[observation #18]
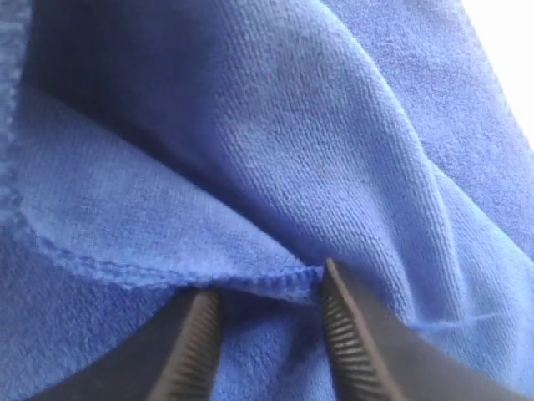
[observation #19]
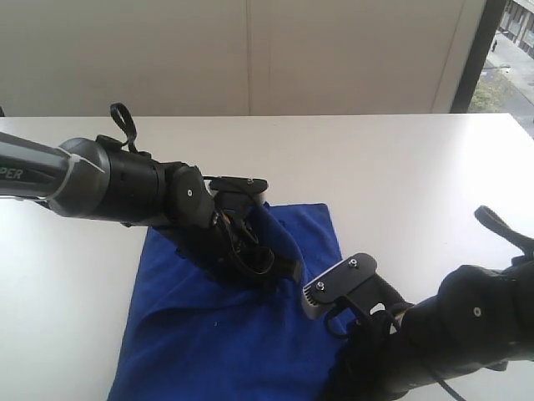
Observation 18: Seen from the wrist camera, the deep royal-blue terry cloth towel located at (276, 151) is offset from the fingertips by 0.1 centimetres right.
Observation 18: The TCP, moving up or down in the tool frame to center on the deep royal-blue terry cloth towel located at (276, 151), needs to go 4.3 centimetres up.
